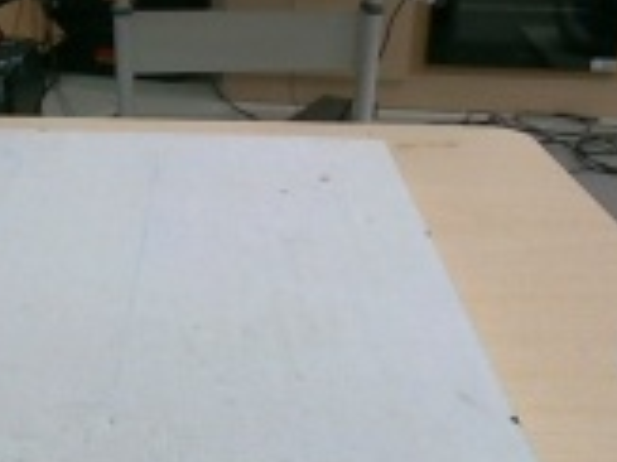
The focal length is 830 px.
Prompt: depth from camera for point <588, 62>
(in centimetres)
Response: Approximately 275.3 cm.

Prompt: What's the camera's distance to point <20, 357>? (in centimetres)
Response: Approximately 26.9 cm.

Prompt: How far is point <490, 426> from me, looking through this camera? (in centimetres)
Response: Approximately 25.5 cm.

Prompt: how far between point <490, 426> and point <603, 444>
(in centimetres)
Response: Approximately 4.8 cm.

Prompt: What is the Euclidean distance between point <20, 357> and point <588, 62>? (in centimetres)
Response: Approximately 273.9 cm.

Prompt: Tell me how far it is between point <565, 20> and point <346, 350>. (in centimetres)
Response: Approximately 264.8 cm.

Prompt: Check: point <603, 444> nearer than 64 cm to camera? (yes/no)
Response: Yes.

